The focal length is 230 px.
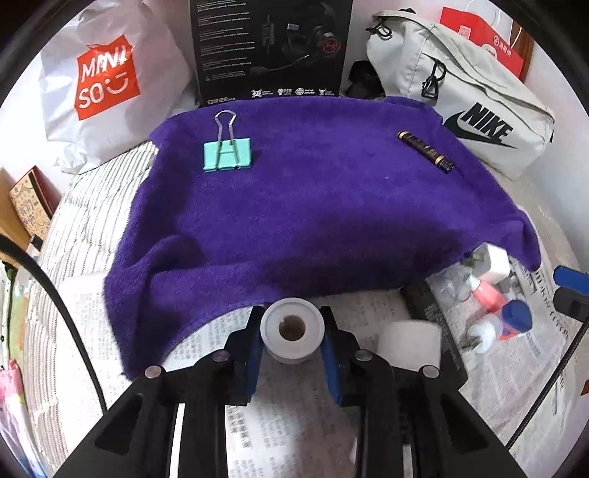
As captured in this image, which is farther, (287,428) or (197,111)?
(197,111)

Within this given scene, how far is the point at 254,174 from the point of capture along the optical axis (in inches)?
7.14

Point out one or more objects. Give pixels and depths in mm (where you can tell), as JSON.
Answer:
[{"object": "Miniso bag", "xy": [107, 81]}, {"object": "teal binder clip", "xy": [227, 153], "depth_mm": 178}, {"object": "Nike bag", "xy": [460, 96]}, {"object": "dark gold-banded battery", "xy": [425, 151], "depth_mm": 210}, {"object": "purple towel", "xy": [313, 206], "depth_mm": 164}, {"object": "black headset box", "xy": [272, 52]}]

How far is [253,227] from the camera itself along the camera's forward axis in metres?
0.152

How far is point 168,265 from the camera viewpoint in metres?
0.108

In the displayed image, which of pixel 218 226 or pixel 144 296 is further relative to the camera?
pixel 218 226

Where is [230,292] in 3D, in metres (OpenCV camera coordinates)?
(-0.029, 0.018, 0.106)

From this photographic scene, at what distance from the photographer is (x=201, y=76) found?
0.214 meters

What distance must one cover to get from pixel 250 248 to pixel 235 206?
40mm

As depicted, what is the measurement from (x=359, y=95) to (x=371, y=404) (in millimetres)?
411

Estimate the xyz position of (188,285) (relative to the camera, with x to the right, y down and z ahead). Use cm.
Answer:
(-4.8, 1.4, 9.7)

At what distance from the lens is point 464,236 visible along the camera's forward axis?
116 mm

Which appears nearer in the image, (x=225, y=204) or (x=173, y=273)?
(x=173, y=273)

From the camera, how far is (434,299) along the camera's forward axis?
0.122 m

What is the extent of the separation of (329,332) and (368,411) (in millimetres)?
45

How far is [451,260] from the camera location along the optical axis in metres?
0.131

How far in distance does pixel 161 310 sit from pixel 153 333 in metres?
0.015

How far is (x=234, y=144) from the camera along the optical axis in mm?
175
